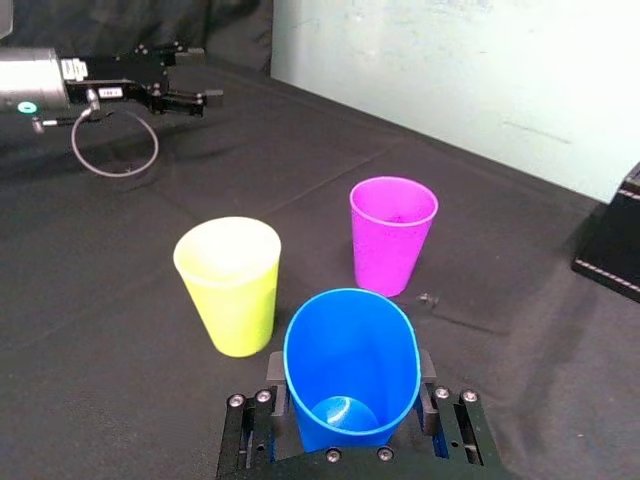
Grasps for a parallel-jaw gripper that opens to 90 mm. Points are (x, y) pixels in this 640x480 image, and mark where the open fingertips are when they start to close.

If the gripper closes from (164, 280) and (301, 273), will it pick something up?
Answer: Yes

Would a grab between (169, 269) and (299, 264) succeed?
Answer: Yes

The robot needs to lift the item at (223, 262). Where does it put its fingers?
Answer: [[165, 294], [297, 271]]

